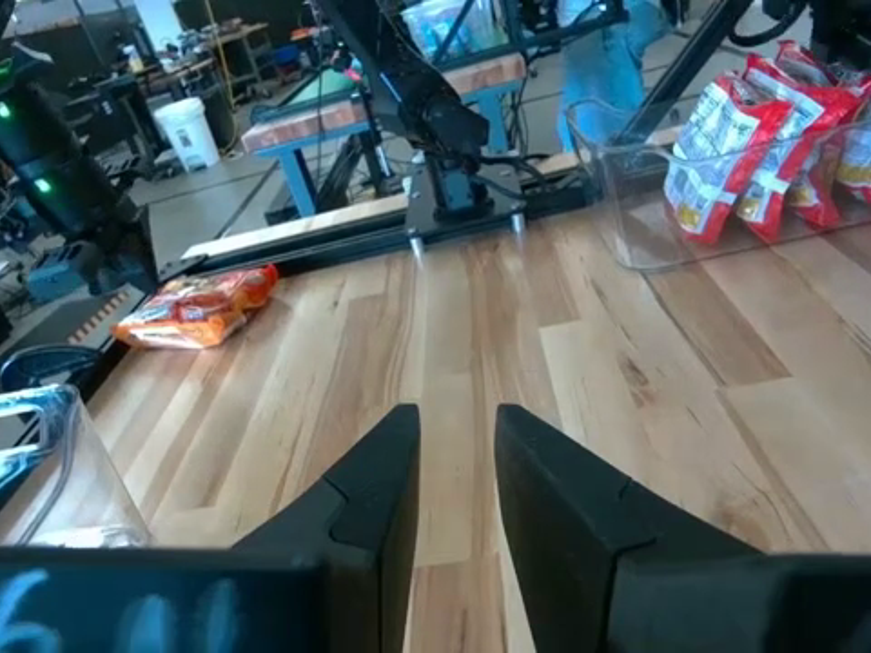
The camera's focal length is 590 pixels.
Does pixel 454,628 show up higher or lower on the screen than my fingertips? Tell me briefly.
Pixel 454,628 is lower in the photo.
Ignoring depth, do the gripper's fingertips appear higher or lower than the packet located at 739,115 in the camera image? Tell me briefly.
The gripper's fingertips are lower in the camera image.
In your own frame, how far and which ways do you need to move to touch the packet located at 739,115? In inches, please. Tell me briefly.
Approximately 8.7 inches right, 2.3 inches up and 13.6 inches forward.
